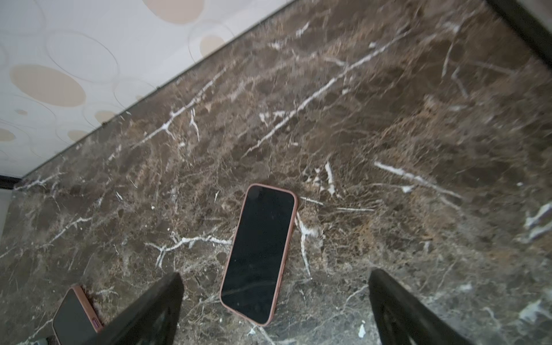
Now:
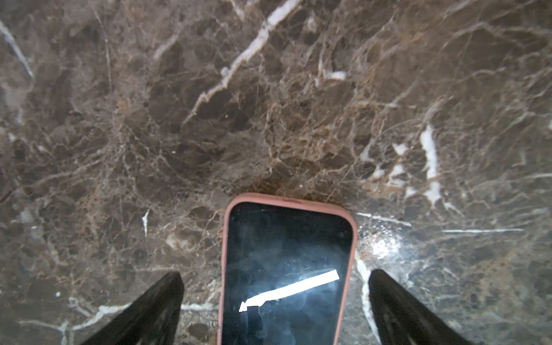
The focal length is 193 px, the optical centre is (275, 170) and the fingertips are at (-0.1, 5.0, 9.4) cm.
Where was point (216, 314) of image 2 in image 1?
[231, 246]
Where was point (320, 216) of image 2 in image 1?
[282, 193]
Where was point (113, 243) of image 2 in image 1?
[200, 204]
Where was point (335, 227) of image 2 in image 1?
[288, 198]
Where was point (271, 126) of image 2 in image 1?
[271, 160]
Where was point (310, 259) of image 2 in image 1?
[277, 213]
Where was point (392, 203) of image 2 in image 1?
[314, 193]
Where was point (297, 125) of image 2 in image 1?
[280, 159]
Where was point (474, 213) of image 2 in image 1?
[350, 200]
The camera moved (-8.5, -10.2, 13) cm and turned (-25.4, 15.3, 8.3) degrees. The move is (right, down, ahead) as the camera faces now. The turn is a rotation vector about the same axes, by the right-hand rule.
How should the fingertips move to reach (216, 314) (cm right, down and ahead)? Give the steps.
Same point in image 1: (231, 246)
Lens distortion: small
With the camera's turn undone = (231, 246) rotated by (25.4, -15.3, -8.3) degrees = (183, 169)
Disparity in y = 169 - 314 = -145 px
Pixels from centre = 169 - 170 = -1 px
Depth = (focal length × move down - pixels from centre × move ahead) / disparity = (193 × (-10.2) - (-1) × 13) / (-145) = (-1968.6 - (-13)) / (-145) = -1955.6 / (-145) = 13.5 cm
Right of the camera ≈ -4.2 cm
Down from the camera ≈ 9.4 cm
From the fingertips = (right, down, depth) - fingertips = (-4.2, 9.4, 13.5) - (-0.1, 5.0, 9.4) = (-4.1, 4.4, 4.1) cm
Is that point where the fingertips would close? no
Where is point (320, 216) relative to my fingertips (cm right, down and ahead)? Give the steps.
Same point in image 1: (282, 193)
Lens distortion: small
With the camera's turn undone = (282, 193) rotated by (25.4, -15.3, -8.3) degrees = (225, 107)
Disparity in y = 107 - 216 = -109 px
Pixels from centre = 107 - 170 = -63 px
Depth = (focal length × move down - pixels from centre × move ahead) / disparity = (193 × (-10.2) - (-63) × 13) / (-109) = (-1968.6 - (-819)) / (-109) = -1149.6 / (-109) = 10.5 cm
Right of the camera ≈ 2.4 cm
Down from the camera ≈ 2.3 cm
From the fingertips = (right, down, depth) - fingertips = (2.4, 2.3, 10.5) - (-0.1, 5.0, 9.4) = (2.5, -2.7, 1.1) cm
Is that point where the fingertips would close? no
